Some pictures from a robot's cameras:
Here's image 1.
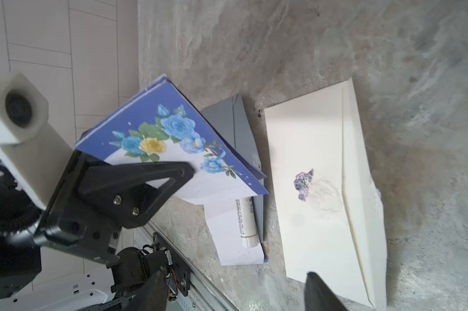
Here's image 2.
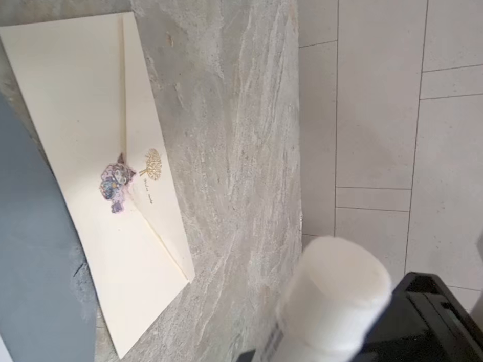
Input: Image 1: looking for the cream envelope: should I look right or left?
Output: right
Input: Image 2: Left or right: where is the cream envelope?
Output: left
